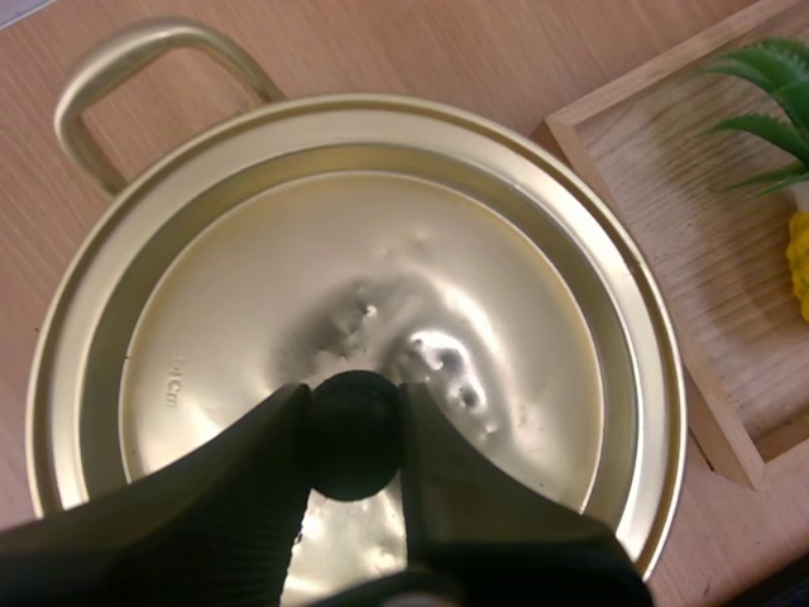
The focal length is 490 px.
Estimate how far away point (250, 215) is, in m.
0.14
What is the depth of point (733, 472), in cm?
19.0
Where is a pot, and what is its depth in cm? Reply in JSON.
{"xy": [388, 234], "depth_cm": 14.2}
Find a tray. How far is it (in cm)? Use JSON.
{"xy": [633, 138], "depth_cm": 20.1}
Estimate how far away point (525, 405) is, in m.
0.14
